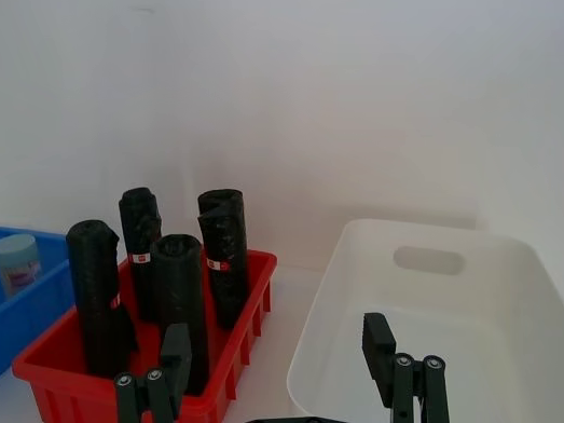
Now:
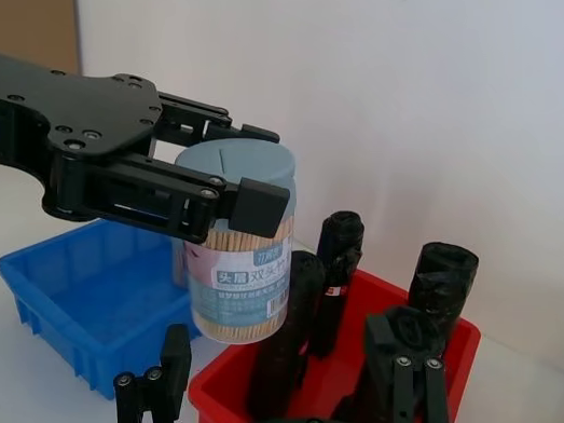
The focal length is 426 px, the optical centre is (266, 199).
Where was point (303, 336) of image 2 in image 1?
[109, 289]
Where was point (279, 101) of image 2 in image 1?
[81, 120]
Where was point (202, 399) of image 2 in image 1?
[29, 371]
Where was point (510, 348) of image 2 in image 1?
[319, 270]
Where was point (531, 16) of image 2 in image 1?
[242, 10]
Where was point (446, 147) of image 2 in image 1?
[221, 123]
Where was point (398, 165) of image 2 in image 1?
[192, 148]
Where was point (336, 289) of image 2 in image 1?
[147, 256]
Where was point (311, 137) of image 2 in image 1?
[116, 145]
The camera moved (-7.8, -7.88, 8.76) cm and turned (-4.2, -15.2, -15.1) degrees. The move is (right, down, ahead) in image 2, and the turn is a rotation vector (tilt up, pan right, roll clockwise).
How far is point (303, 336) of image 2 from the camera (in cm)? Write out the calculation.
Same point in image 1: (109, 289)
Lens distortion: small
With the camera's turn undone = (109, 289) rotated by (4.2, 15.2, 15.1) degrees = (216, 226)
Shift in y = 226 - 336 = -110 px
Pixels from centre = 226 - 199 = 27 px
Depth = (focal length · move down - pixels from centre · move ahead) / shift = (426 · (-7.88) - 27 · 8.76) / (-110) = (-3356.88 - 236.52) / (-110) = -3593.4 / (-110) = 32.7 cm
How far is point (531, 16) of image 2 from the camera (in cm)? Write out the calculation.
Same point in image 1: (242, 10)
Lens distortion: small
With the camera's turn undone = (242, 10) rotated by (4.2, 15.2, 15.1) degrees = (415, -21)
Shift in x = 415 - 531 = -116 px
Pixels from centre = 415 - 266 = 149 px
Depth = (focal length · move right - pixels from centre · move ahead) / shift = (426 · (-7.8) - 149 · 8.76) / (-116) = (-3322.8 - 1305.24) / (-116) = -4628.04 / (-116) = 39.9 cm
